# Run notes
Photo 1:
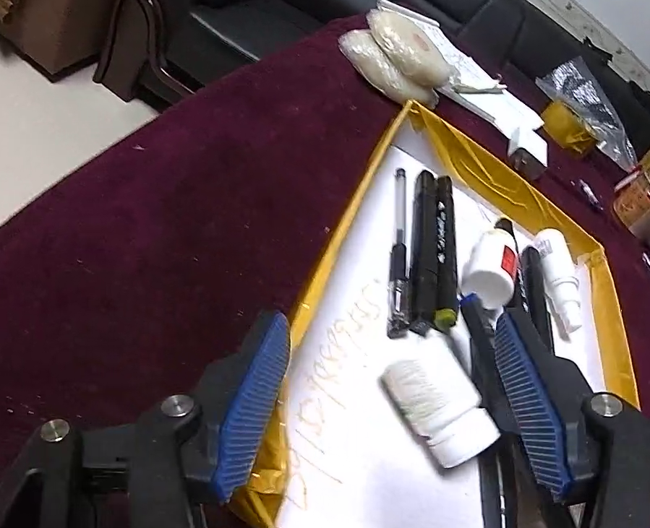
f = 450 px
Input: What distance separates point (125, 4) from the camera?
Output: The camera is separated from point (125, 4) by 105.3 cm.
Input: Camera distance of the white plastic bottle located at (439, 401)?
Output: The z-distance from the camera to the white plastic bottle located at (439, 401) is 19.1 cm.
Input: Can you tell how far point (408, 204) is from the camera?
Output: From where the picture was taken, point (408, 204) is about 30.3 cm away.
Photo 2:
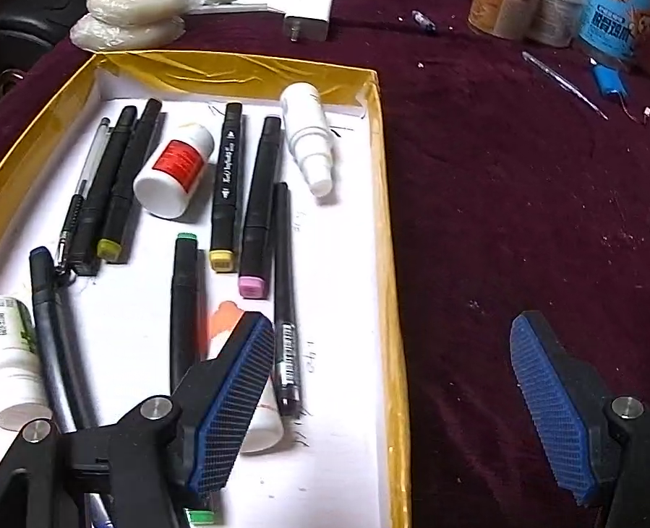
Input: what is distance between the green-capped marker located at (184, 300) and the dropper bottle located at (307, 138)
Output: The segment joining the green-capped marker located at (184, 300) and the dropper bottle located at (307, 138) has a length of 12.8 cm.
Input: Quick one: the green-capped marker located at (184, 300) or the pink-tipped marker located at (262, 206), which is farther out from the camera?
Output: Of the two, the pink-tipped marker located at (262, 206) and the green-capped marker located at (184, 300), the farther is the pink-tipped marker.
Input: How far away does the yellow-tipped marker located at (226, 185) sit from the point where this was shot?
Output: The camera depth at the yellow-tipped marker located at (226, 185) is 24.9 cm.
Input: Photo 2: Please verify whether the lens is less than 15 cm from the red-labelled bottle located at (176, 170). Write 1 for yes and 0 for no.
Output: 0
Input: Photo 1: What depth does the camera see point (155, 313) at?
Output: From the lens, point (155, 313) is about 17.1 cm away.
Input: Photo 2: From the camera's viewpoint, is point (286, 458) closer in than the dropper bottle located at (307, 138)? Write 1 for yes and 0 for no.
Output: 1
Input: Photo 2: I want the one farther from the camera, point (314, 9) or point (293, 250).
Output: Of point (314, 9) and point (293, 250), the one sitting further away is point (314, 9).
